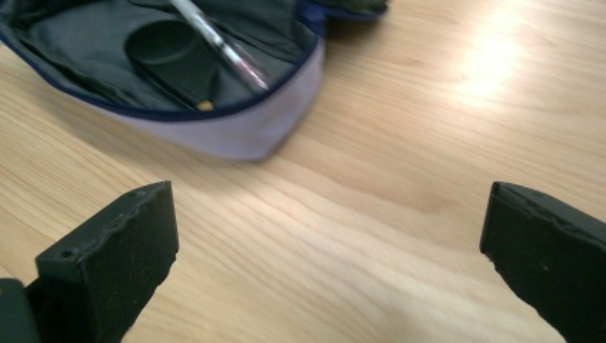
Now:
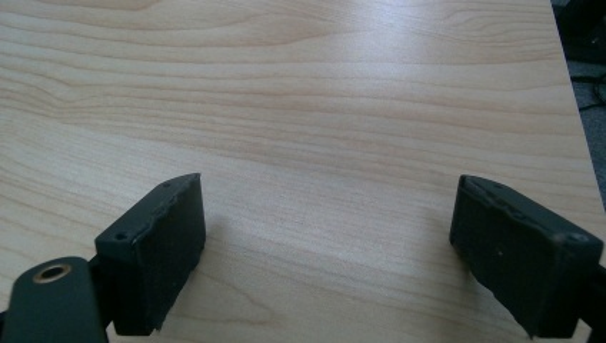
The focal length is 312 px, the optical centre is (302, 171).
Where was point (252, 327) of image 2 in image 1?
out of view
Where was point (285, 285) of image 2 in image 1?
out of view
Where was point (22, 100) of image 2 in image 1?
[333, 314]
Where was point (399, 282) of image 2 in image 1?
out of view
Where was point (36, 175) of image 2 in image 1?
out of view
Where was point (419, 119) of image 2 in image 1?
out of view
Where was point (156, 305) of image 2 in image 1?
on the gripper
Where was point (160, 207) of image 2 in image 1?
on the gripper
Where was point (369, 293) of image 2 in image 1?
out of view
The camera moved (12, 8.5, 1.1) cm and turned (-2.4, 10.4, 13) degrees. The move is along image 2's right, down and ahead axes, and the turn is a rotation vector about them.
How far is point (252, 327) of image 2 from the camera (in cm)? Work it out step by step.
Same point in image 1: out of view, so can't triangulate
Depth by eye ~ 9.0 cm
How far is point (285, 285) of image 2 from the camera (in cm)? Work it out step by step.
Same point in image 1: out of view, so can't triangulate
Depth by eye ~ 9.6 cm
